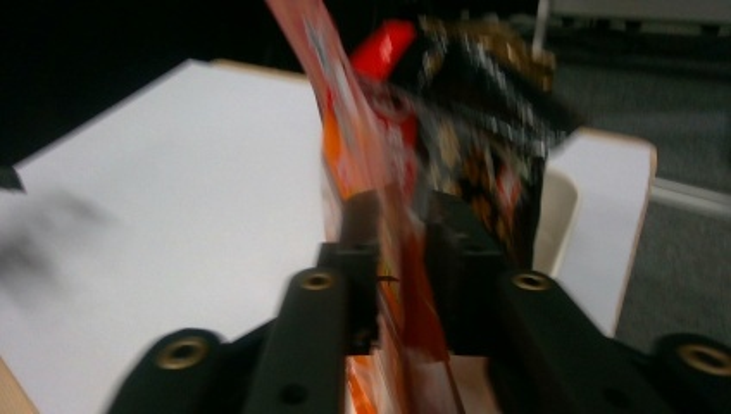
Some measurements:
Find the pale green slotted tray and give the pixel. This image doesn't seem to have a pale green slotted tray in it.
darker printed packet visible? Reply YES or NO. YES
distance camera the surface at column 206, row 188 Roughly 47.1 centimetres.
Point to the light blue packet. I can't tell, because I don't see any light blue packet.
